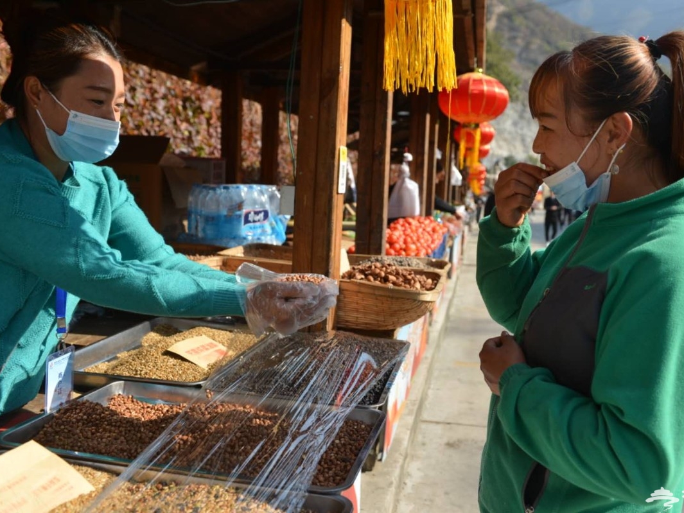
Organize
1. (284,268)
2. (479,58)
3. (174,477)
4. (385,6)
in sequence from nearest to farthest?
(174,477), (385,6), (284,268), (479,58)

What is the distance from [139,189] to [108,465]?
10.5 ft

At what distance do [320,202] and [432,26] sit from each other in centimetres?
95

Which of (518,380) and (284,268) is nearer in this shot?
(518,380)

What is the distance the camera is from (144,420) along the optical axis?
2.08 meters

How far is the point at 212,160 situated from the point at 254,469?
4.19m

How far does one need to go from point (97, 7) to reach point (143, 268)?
9.45 feet

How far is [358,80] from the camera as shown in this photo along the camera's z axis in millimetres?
7095

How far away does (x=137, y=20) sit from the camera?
14.3 ft

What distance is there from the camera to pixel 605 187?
1.27 meters

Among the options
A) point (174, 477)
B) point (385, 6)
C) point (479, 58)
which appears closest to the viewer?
point (174, 477)

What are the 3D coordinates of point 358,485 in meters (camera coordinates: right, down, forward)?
(0.05, 0.73, 1.90)

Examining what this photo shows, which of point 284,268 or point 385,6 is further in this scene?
point 284,268

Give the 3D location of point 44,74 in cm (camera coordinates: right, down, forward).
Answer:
(-85, -52, 172)

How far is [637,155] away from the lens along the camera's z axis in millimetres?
1227

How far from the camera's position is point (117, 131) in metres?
1.91

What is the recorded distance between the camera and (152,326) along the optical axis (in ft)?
10.9

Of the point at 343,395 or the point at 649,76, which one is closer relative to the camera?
the point at 649,76

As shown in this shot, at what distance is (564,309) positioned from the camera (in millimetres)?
1194

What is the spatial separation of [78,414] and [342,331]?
4.51 ft

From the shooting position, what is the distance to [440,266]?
13.2 ft

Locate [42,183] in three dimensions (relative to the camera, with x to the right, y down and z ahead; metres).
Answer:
(-0.78, -0.19, 1.58)

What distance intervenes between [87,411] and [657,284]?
1.84 meters
